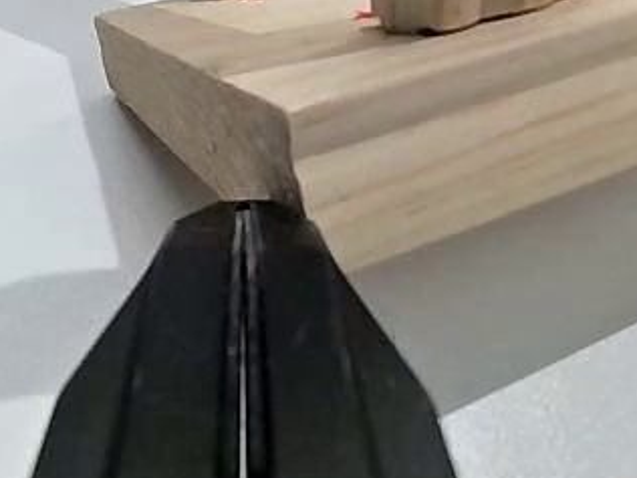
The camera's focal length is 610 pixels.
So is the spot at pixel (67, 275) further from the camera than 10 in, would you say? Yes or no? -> no
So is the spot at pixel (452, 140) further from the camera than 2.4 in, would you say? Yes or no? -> yes
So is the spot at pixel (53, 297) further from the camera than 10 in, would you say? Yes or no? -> no
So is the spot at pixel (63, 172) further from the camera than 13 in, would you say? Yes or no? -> no
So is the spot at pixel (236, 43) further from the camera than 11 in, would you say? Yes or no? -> no
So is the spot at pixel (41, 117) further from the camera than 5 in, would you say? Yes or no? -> yes
